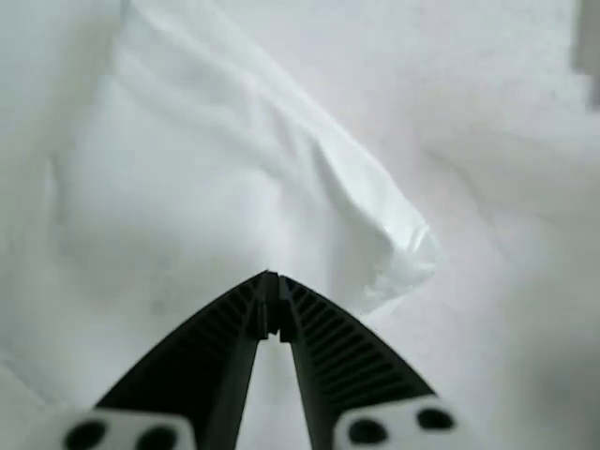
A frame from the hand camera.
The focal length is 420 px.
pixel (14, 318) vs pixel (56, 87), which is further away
pixel (14, 318)
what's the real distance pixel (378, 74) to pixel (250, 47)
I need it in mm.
about 51 mm
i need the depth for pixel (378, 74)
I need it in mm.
about 168 mm
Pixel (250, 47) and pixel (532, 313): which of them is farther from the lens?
pixel (532, 313)
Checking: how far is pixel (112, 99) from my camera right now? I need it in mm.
about 176 mm
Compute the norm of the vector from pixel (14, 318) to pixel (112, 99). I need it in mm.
about 122 mm
